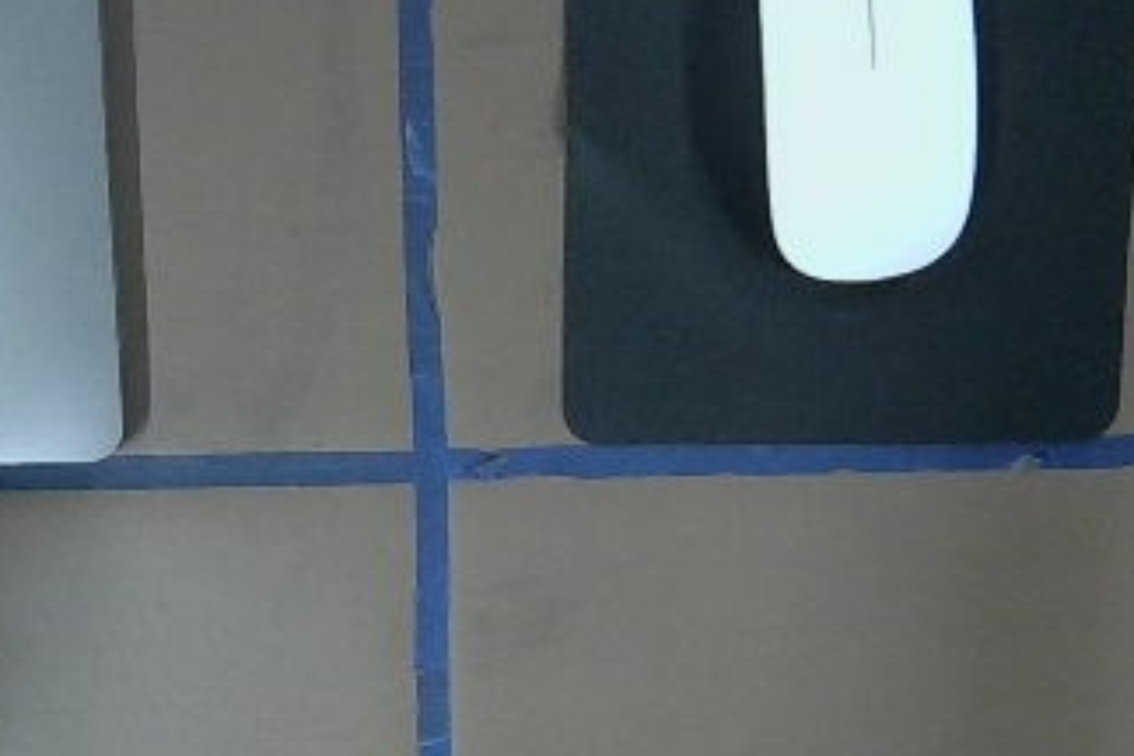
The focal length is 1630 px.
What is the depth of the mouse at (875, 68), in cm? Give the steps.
Actual span: about 5.7 cm
Opposite edges: (765, 74), (975, 64)
Span in pixels = sqrt((975 - 765)^2 + (74 - 64)^2) = 210 px
Distance from the camera = focal length * actual span / span in pixels = 1630 * 5.7 / 210 = 44.2 cm
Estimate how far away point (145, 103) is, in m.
0.461
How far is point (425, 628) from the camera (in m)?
0.493
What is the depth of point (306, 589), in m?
0.490
